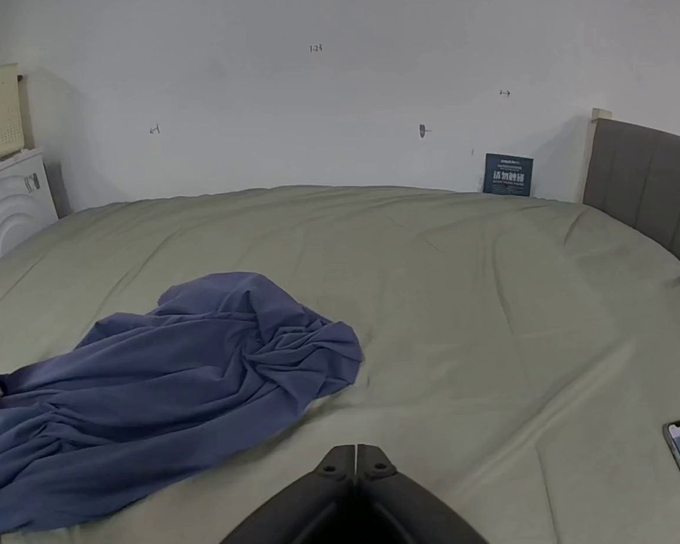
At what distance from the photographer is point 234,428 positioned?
252 mm

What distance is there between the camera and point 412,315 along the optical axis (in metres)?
0.416

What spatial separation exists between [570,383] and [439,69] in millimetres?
998

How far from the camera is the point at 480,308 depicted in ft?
1.379

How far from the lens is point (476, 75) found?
906 millimetres

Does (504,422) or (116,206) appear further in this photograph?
(116,206)

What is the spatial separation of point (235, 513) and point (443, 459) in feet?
0.584

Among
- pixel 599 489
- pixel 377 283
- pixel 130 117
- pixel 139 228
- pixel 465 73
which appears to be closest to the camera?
pixel 599 489

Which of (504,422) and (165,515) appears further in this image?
(504,422)

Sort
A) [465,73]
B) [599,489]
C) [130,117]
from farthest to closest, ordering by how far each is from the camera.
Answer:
[130,117] → [465,73] → [599,489]

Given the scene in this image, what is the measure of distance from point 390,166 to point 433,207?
0.355 metres

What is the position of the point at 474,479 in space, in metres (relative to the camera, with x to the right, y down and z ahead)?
(0.109, 0.167, 0.219)

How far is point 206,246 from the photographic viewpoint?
643 millimetres

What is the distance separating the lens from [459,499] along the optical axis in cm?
20.5

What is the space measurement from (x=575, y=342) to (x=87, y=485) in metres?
0.541

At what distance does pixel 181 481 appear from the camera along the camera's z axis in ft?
0.737

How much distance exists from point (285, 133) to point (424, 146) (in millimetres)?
467

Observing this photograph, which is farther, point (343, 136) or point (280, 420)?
point (343, 136)

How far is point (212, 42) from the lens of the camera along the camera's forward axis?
36.93 inches

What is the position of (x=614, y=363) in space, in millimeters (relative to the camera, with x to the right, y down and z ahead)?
(333, 102, 300)

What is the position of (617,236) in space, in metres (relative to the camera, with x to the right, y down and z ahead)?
(0.648, -0.104, 0.599)

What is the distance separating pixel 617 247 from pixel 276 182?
1052mm

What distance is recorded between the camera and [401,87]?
0.964 m
